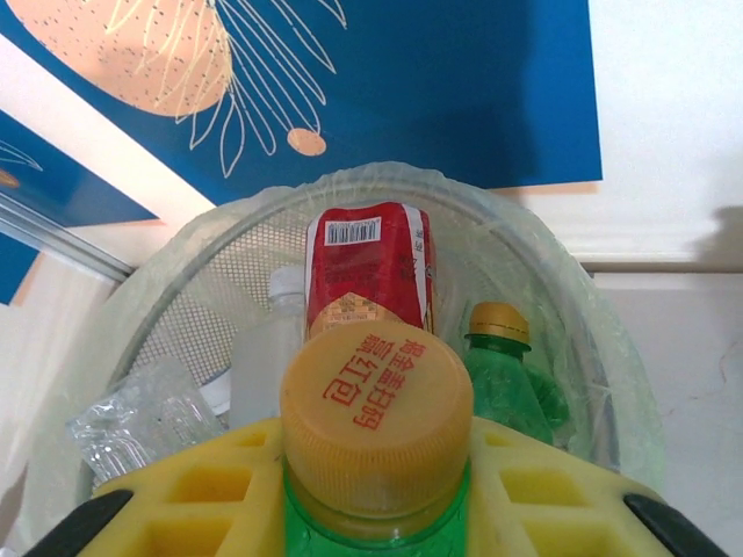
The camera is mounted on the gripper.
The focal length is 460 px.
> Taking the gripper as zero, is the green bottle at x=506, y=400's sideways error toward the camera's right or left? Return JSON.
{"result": "right"}
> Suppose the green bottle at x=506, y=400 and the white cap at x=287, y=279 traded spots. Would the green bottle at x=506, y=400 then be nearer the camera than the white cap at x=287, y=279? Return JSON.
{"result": "no"}
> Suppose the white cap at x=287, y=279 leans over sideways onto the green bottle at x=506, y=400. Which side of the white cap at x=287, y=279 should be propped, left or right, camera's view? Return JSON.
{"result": "right"}
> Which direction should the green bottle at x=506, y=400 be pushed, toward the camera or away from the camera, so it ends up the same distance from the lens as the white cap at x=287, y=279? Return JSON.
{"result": "away from the camera"}
